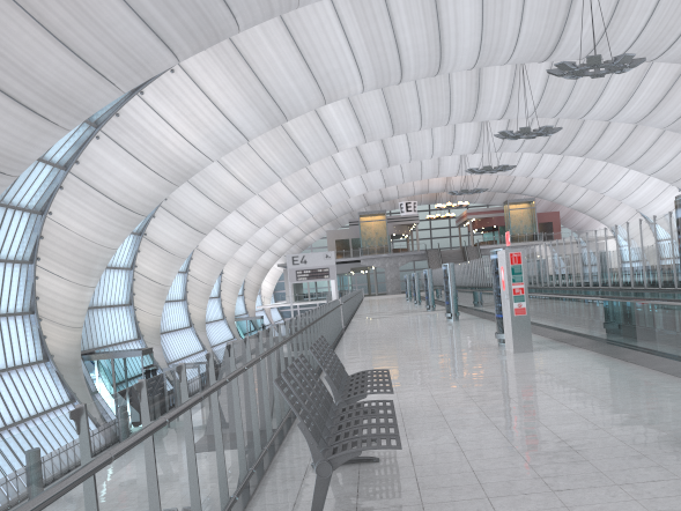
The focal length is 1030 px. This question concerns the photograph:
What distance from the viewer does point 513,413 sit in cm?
1012

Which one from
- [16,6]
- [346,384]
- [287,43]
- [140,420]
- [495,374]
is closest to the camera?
[140,420]

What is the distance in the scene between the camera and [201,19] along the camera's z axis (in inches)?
1202

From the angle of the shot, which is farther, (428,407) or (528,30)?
(528,30)

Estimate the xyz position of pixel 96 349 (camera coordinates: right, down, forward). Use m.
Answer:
(-13.02, 5.08, 56.39)

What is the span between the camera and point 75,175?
4515 cm

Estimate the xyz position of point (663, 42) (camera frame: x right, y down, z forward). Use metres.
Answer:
(15.37, -10.19, 47.98)

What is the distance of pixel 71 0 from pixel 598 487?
24047 mm

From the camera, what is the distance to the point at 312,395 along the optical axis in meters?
7.16

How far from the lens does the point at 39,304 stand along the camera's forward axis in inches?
1867

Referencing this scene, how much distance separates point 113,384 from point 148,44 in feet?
87.5

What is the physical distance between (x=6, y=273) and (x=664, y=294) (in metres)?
33.2

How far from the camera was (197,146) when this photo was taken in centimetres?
4780

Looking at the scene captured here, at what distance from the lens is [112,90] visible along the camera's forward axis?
3220 centimetres

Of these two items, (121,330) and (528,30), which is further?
(121,330)

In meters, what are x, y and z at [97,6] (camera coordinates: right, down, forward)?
(-6.36, -6.56, 27.88)

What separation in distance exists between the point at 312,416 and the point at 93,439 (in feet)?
8.93

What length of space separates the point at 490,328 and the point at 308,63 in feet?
74.2

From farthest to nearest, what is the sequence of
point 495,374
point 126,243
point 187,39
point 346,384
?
point 126,243, point 187,39, point 495,374, point 346,384

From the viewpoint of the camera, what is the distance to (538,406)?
1046 centimetres

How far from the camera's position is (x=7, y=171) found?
3180 cm

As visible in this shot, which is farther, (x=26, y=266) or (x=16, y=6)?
(x=26, y=266)

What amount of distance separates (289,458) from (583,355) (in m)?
8.36
